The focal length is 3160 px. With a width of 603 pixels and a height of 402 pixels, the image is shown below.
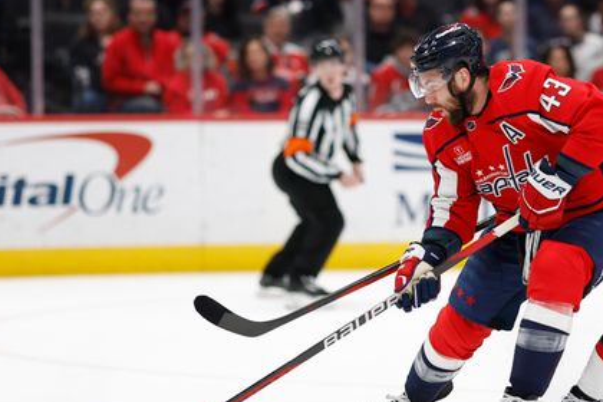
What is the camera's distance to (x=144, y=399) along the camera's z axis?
9.56 meters

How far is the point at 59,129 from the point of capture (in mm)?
16752

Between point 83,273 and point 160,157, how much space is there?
0.75 metres

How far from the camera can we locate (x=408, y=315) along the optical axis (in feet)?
45.0

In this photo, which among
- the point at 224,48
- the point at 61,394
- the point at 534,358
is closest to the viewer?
the point at 534,358

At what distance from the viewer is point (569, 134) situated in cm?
763

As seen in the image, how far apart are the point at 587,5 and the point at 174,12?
2974 mm

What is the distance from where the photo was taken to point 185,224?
1713 cm

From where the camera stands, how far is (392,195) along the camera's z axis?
57.1 ft

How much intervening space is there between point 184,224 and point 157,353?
5674mm

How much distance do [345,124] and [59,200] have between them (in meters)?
2.46

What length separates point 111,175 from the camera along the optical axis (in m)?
16.9

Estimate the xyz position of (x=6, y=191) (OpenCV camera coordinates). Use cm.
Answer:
(-156, -5, 1662)

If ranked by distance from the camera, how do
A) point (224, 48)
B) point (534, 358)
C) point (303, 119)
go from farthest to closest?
point (224, 48) > point (303, 119) > point (534, 358)

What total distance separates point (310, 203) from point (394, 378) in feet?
15.4

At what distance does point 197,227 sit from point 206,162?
1.16 ft

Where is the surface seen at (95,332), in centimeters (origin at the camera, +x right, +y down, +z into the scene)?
(-83, 53, 1268)

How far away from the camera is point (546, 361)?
7.58 metres

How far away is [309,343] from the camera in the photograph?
11.9 metres

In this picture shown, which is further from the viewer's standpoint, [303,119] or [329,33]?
[329,33]

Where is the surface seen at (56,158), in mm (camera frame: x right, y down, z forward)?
(-1303, -225, 16782)

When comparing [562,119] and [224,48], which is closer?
[562,119]
